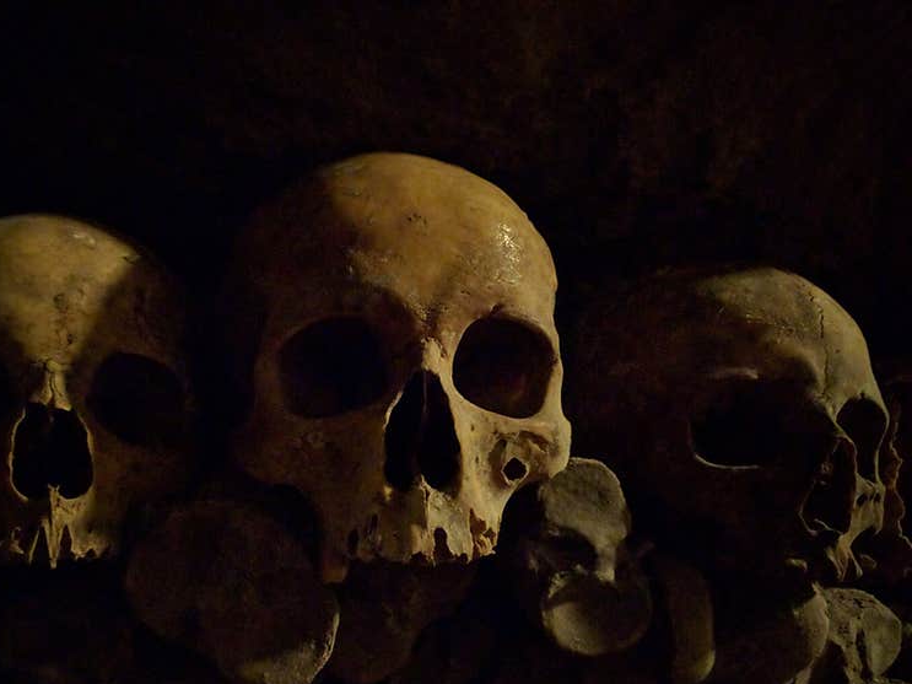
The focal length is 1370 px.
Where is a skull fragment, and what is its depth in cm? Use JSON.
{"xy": [398, 356], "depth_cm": 52.4}
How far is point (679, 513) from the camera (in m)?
0.588
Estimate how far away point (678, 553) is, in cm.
59.0
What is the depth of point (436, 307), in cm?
52.9
